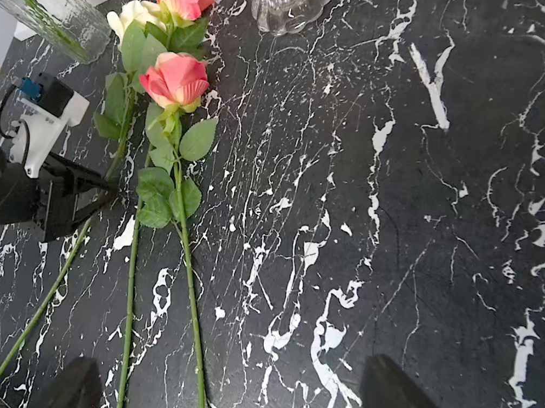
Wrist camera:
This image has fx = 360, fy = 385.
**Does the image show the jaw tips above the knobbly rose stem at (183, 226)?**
no

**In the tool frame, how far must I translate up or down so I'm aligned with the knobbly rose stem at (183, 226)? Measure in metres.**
0.130 meters down

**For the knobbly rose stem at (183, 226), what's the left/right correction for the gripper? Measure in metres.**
0.052 meters left

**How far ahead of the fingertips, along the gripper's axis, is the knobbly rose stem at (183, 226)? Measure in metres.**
0.246 meters

